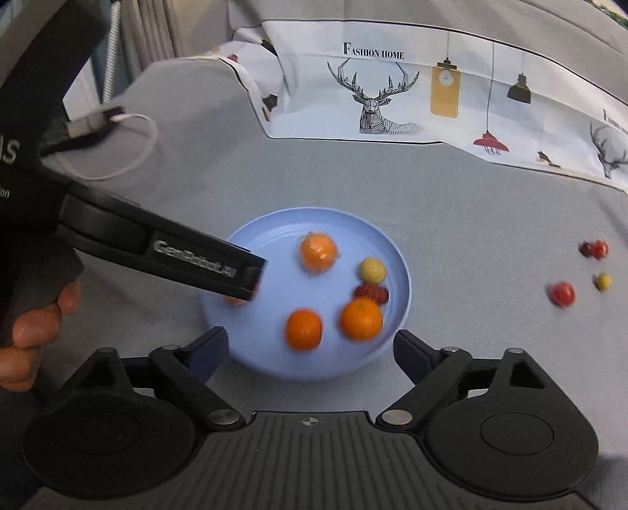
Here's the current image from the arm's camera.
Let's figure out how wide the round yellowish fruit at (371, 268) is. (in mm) 26 millimeters.
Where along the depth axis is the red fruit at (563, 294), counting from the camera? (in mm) 243 millimeters.
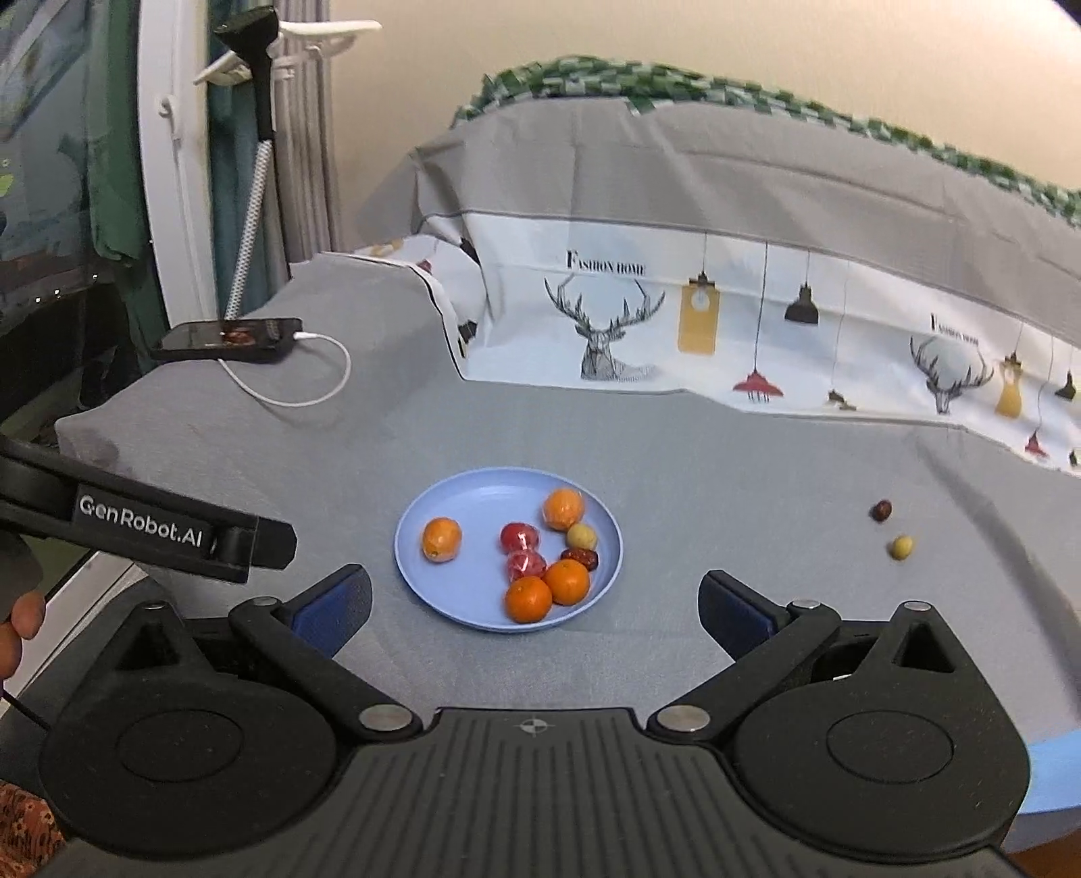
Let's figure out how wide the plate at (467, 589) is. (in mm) 194 millimeters.
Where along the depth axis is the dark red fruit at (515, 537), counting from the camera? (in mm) 427 millimeters.
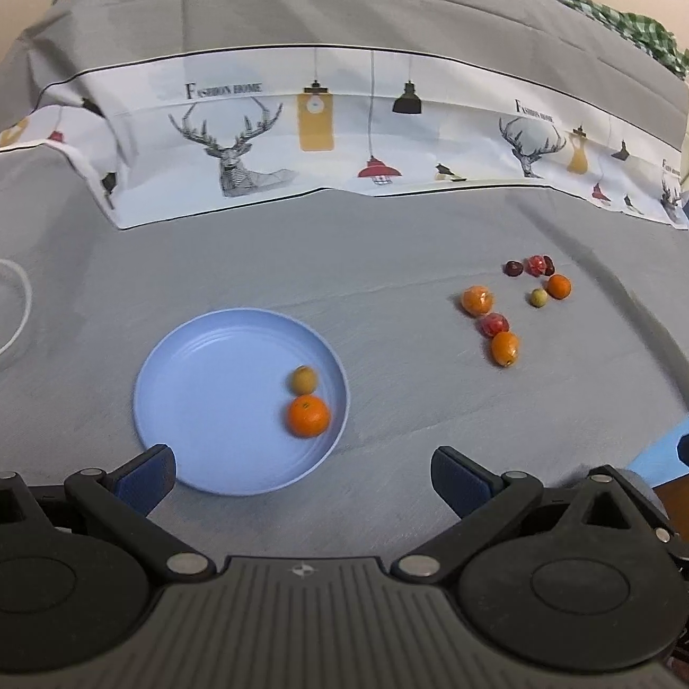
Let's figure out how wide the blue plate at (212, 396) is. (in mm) 195 millimeters.
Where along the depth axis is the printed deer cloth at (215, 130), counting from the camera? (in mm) 563 millimeters.
